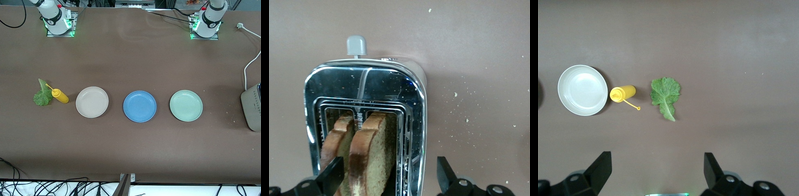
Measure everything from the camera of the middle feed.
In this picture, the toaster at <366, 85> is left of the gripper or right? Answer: Left
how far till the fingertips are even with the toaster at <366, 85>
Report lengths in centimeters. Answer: 1.4cm
